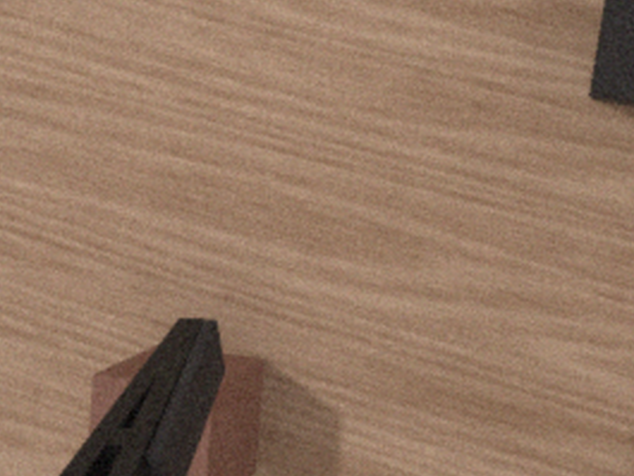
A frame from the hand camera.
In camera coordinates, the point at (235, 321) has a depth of 247 millimeters.
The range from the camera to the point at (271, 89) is 236 millimeters.
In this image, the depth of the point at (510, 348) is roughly 223 millimeters.
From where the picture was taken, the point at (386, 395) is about 235 millimeters away.
